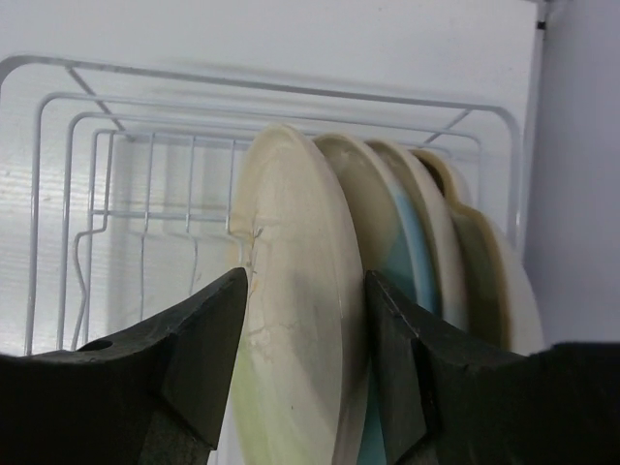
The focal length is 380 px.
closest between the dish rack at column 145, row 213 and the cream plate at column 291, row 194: the cream plate
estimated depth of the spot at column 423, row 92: 34.7cm
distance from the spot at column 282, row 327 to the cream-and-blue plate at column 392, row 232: 7.2cm
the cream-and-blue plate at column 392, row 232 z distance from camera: 15.1cm
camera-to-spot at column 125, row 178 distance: 30.5cm
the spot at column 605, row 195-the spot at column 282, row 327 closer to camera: the spot at column 282, row 327
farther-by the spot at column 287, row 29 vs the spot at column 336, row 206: 17.6cm
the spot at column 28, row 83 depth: 29.1cm
